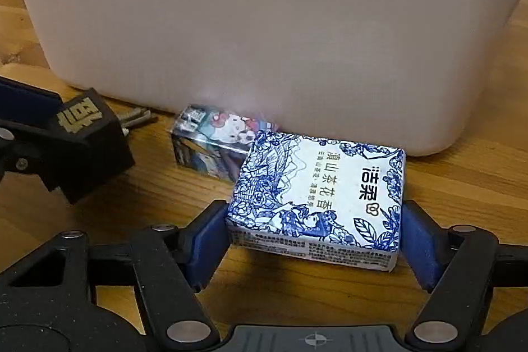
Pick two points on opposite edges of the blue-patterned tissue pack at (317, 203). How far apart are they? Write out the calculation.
Real span ≈ 4.4 cm
Opposite edges: (310, 260), (326, 138)
Span in the image = √((326 − 310)² + (260 − 138)²) = 123 px
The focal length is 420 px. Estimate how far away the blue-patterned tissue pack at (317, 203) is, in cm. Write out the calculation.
Distance = focal length × real span / span in the image = 420 × 4.4 / 123 = 15.0 cm
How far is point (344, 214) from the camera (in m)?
0.133
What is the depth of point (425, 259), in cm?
10.6
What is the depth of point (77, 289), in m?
0.063
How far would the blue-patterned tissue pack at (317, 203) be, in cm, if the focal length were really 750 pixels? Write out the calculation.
Distance = focal length × real span / span in the image = 750 × 4.4 / 123 = 26.8 cm
